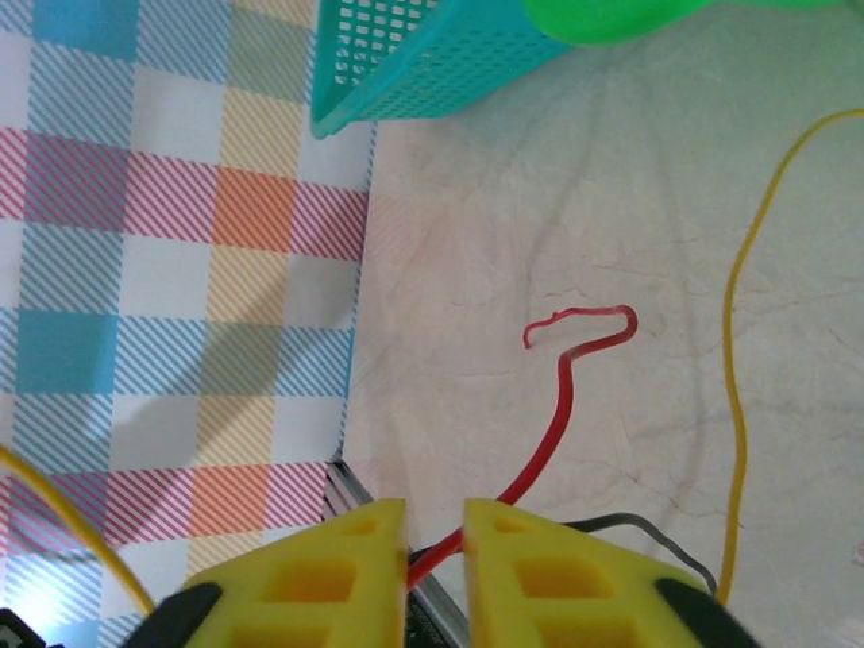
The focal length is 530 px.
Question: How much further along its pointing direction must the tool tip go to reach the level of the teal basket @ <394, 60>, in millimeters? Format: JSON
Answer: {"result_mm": 224}

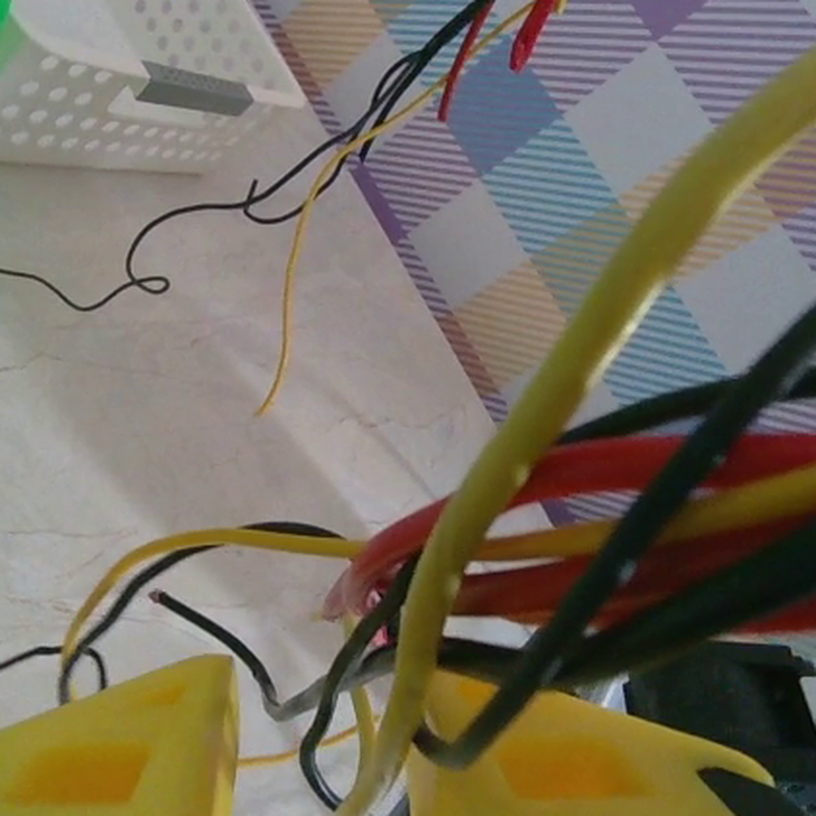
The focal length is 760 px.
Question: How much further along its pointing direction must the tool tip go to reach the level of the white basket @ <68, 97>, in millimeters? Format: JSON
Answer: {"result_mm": 286}

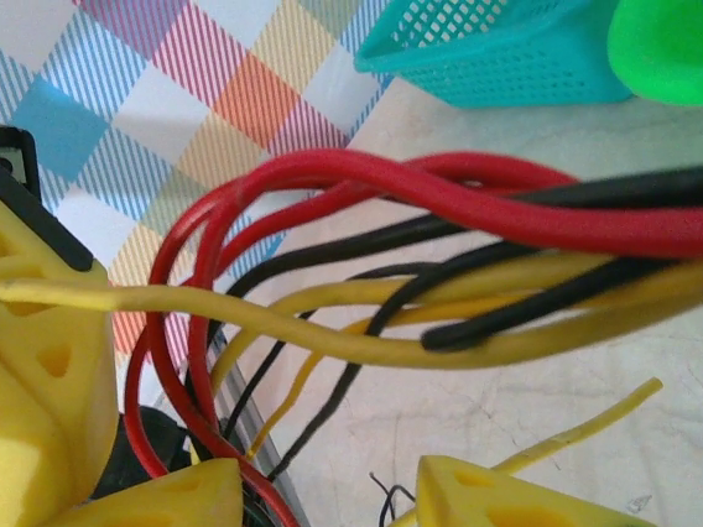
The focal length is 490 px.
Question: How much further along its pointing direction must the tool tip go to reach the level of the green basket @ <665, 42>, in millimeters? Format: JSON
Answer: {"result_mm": 175}

